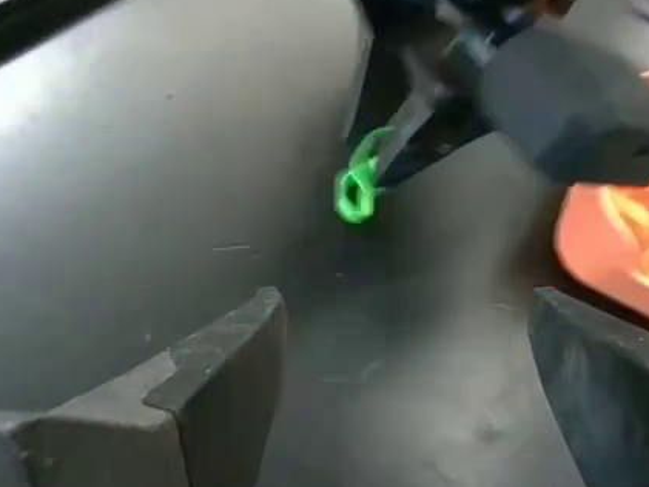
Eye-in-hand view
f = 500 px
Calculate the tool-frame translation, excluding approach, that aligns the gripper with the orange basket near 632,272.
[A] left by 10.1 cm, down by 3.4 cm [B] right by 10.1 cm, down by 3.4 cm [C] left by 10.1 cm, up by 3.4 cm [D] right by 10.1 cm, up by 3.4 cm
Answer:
[B]
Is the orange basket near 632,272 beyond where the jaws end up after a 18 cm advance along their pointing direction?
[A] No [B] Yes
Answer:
[A]
